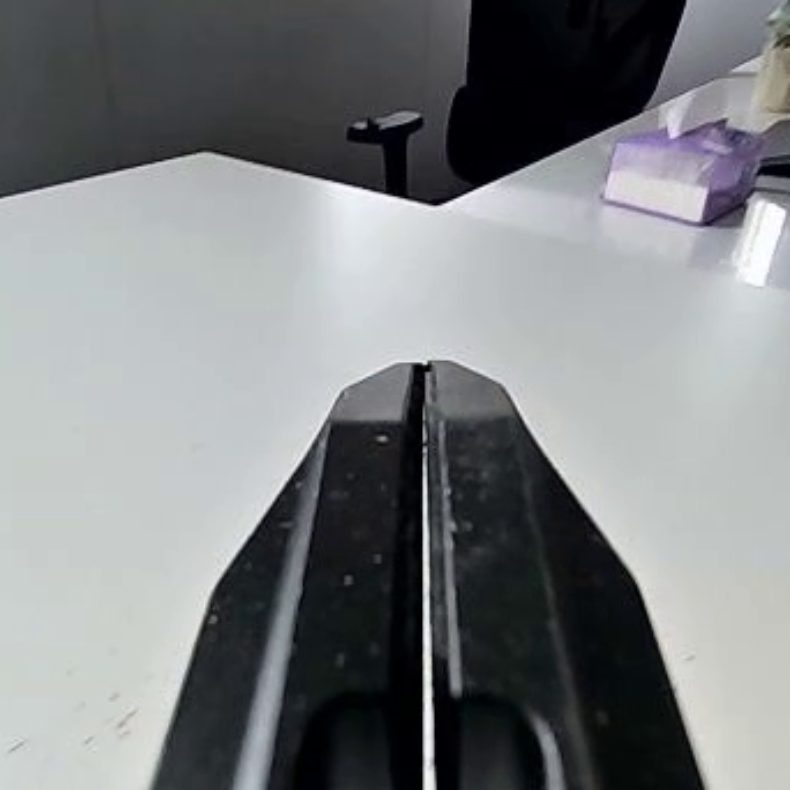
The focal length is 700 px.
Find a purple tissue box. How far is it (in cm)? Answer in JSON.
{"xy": [691, 176], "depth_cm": 59.1}
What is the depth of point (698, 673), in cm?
21.1
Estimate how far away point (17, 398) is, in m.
0.321
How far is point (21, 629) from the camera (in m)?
0.214
